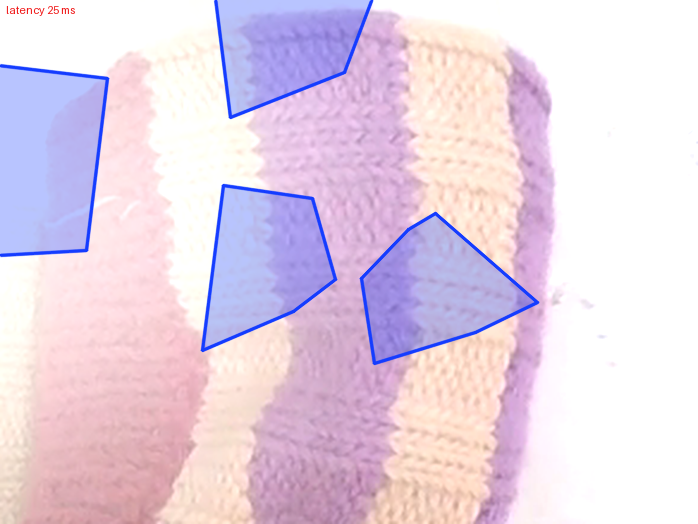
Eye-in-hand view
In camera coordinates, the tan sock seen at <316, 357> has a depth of 3.3 in.
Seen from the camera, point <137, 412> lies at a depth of 3.5 in.
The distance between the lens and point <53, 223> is 3.8 in.
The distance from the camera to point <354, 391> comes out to 3.2 in.
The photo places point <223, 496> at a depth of 3.3 in.
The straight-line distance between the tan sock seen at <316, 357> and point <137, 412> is 0.8 in.
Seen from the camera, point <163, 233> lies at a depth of 3.5 in.
